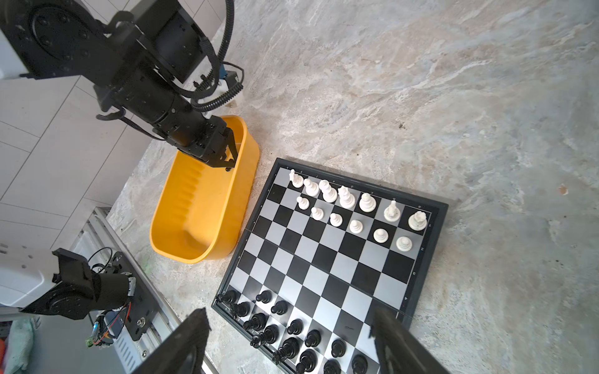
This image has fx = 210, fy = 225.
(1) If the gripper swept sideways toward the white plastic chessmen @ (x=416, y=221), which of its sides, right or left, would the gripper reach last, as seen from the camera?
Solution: Right
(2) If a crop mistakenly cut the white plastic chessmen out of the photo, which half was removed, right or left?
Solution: Right
